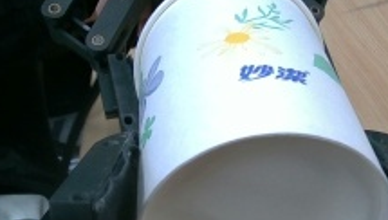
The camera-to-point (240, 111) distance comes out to seven centimetres.
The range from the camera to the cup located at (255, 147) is seven centimetres.
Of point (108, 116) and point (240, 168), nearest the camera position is point (240, 168).
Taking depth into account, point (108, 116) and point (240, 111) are nine centimetres apart.
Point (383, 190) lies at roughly seven centimetres from the camera.
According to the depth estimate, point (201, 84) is eight centimetres from the camera.
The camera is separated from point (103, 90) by fifteen centimetres.
